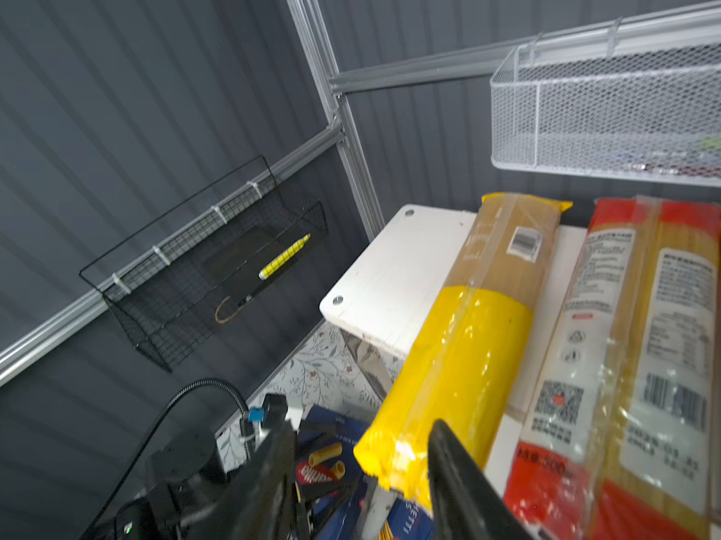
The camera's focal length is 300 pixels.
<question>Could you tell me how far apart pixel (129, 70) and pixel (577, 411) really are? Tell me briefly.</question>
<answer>About 0.676 metres, straight-line.</answer>
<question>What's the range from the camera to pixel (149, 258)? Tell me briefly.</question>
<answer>Maybe 0.533 metres.</answer>
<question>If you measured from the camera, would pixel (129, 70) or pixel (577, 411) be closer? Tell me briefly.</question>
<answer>Looks like pixel (577, 411).</answer>
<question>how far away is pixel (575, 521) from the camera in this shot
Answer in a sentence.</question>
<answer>That's 0.151 metres.</answer>
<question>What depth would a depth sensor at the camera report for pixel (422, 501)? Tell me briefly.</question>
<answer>Somewhere near 0.186 metres.</answer>
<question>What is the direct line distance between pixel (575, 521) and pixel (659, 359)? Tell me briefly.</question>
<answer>Somewhere around 0.104 metres.</answer>
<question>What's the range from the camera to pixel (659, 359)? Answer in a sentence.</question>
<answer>The camera is 0.182 metres from pixel (659, 359).</answer>
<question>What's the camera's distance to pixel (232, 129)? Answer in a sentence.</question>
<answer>That's 0.591 metres.</answer>
